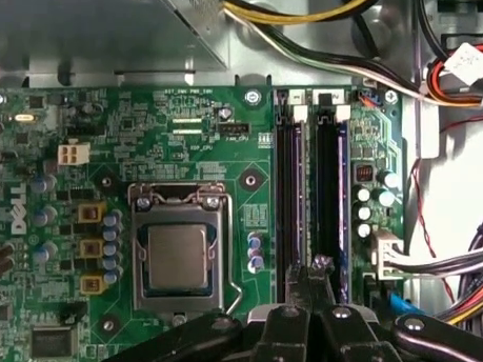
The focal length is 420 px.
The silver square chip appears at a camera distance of 212 millimetres.
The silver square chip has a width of 29 millimetres.
